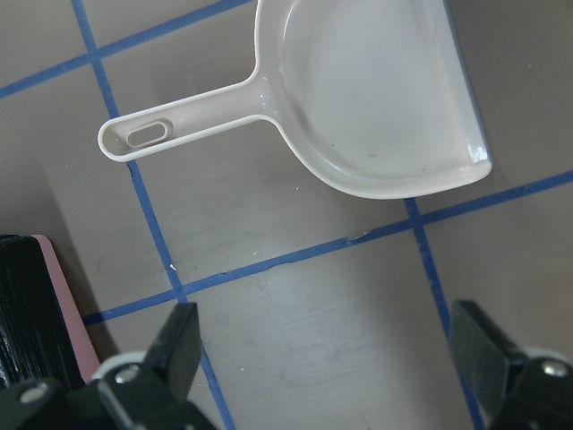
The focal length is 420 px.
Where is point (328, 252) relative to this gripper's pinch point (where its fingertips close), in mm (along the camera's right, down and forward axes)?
(21, -2, 237)

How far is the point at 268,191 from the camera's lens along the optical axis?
1.292 feet

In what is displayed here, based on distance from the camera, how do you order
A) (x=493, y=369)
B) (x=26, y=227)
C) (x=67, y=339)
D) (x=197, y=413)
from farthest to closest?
1. (x=26, y=227)
2. (x=67, y=339)
3. (x=493, y=369)
4. (x=197, y=413)

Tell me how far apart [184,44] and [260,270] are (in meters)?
0.222

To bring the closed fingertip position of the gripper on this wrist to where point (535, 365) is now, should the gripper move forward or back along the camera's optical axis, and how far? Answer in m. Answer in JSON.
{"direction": "back", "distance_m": 0.061}

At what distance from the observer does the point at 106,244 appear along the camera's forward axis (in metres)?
0.416

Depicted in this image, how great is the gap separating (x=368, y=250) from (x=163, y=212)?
7.87 inches

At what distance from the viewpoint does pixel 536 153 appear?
0.366 metres

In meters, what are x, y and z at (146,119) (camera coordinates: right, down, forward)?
(-0.107, -0.068, 0.304)

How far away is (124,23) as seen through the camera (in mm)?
385

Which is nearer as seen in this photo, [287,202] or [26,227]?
[287,202]

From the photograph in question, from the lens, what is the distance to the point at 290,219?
0.395 m

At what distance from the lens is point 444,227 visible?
0.382 meters

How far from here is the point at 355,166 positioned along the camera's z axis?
38.2 cm

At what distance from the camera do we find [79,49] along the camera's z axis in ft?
1.287

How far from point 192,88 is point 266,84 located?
3.54 inches

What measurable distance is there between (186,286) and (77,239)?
12.0cm

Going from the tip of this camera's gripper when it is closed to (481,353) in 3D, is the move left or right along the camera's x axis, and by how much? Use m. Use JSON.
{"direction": "right", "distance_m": 0.042}

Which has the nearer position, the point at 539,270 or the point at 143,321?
the point at 539,270

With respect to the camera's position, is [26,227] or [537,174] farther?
[26,227]

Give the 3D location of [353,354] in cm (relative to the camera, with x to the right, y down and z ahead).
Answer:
(5.8, 13.7, 40.8)

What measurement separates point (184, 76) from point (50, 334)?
26.5cm

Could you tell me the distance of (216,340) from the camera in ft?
1.376

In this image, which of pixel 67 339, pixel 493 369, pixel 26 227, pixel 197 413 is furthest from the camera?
pixel 26 227

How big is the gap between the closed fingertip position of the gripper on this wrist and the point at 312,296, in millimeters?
248

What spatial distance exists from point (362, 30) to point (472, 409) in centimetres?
36.9

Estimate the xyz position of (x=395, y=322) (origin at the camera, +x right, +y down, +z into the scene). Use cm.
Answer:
(9.7, 10.4, 39.9)
